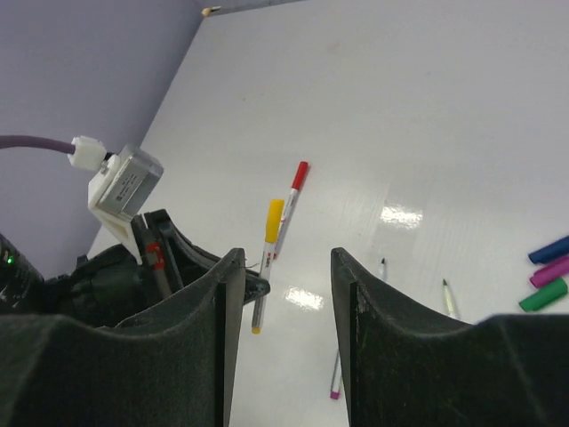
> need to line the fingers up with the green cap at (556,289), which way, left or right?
Right
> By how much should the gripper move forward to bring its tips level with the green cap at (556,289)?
6.0 centimetres
